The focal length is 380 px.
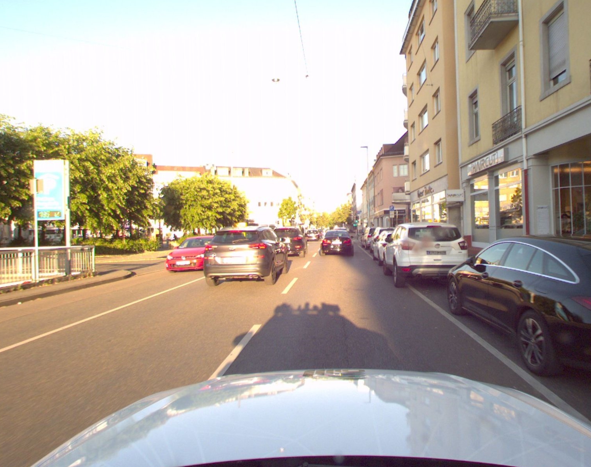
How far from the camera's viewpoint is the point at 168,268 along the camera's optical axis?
18368mm

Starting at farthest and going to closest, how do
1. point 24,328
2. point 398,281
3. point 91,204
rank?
point 91,204 → point 398,281 → point 24,328

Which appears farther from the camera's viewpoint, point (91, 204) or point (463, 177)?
point (91, 204)

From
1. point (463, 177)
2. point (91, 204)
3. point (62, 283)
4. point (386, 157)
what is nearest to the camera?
point (62, 283)

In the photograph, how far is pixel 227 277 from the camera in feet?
33.9

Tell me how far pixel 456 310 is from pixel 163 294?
6.83m

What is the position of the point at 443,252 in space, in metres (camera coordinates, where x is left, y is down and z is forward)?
(-3.55, 0.46, 8.75)

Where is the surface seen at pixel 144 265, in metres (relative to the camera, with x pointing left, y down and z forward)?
(7.61, 1.61, 20.23)

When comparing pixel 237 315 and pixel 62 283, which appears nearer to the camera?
pixel 237 315

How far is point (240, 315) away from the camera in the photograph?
7.15m

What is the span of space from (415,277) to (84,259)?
1145cm

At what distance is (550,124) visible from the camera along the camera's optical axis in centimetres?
1064

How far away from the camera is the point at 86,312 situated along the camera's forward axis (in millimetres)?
7948

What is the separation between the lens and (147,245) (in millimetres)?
29483

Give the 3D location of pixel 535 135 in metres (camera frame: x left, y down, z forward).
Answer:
(-7.78, -3.11, 11.49)

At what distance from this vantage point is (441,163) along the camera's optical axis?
22.4 m

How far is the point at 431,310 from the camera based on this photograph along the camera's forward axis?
6703 millimetres

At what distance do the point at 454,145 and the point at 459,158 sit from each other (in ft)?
8.54

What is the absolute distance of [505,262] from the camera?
187 inches

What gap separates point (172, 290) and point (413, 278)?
6.38 metres

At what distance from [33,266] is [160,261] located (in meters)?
11.3

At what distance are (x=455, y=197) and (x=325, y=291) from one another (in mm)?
12211

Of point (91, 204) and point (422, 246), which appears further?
point (91, 204)
